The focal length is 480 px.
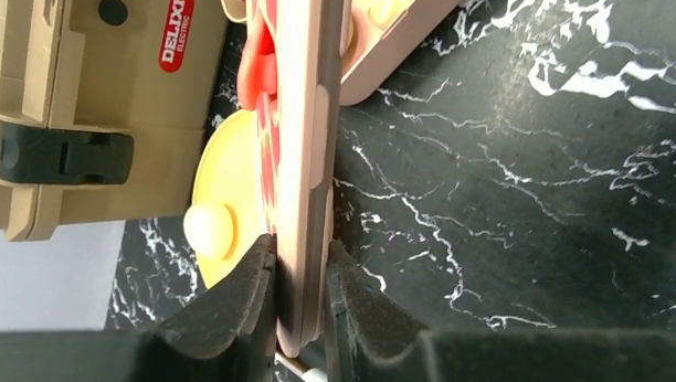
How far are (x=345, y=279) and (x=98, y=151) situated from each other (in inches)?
15.05

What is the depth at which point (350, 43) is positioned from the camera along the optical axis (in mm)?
364

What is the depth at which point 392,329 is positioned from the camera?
8.0 centimetres

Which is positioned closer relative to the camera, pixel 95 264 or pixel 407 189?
pixel 407 189

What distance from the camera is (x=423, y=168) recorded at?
33.4 cm

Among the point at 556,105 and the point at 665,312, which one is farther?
the point at 556,105

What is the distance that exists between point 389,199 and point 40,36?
0.989 ft

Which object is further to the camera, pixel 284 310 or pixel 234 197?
pixel 234 197

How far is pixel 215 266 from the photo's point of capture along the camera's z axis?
0.477 metres

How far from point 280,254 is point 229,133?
14.21 inches

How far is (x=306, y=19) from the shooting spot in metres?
0.087

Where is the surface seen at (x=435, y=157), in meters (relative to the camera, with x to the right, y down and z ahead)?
(0.066, -0.023, 0.328)

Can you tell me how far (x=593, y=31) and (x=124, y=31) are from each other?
0.364m

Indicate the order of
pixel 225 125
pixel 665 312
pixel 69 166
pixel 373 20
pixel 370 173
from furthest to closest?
pixel 225 125 → pixel 69 166 → pixel 370 173 → pixel 373 20 → pixel 665 312

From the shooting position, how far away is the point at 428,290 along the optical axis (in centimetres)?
33.1

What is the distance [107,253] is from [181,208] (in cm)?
25.4

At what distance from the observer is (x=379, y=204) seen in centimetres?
36.0

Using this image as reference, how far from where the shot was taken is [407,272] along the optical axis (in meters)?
0.342

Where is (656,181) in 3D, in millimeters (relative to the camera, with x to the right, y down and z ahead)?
(156, -5, 242)

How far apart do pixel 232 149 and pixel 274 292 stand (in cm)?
36.0

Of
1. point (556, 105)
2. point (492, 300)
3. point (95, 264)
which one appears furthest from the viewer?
point (95, 264)

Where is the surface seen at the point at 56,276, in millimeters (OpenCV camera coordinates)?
(-410, 125, 669)

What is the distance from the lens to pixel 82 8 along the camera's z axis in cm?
37.1
